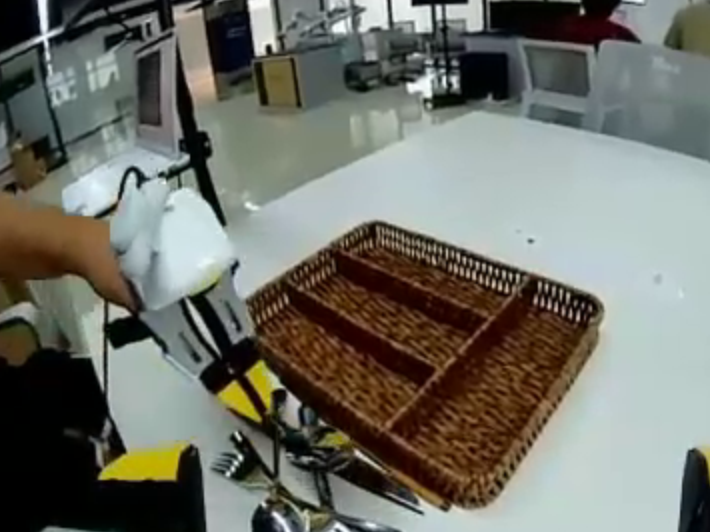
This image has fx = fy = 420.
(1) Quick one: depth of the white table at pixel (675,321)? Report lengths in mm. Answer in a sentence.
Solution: Seen from the camera, the white table at pixel (675,321) lies at a depth of 395 mm.
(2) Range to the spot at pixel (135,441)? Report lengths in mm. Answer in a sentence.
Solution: From the lens, the spot at pixel (135,441) is about 415 mm away.
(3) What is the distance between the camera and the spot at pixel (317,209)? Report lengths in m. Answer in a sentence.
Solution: The spot at pixel (317,209) appears at a camera distance of 0.812 m.
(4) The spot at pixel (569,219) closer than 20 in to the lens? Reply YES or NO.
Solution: NO
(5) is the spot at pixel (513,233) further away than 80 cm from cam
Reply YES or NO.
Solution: NO
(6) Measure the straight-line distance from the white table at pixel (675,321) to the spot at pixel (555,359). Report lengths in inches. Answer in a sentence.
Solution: A string stretched from the white table at pixel (675,321) to the spot at pixel (555,359) would measure 6.8 in.
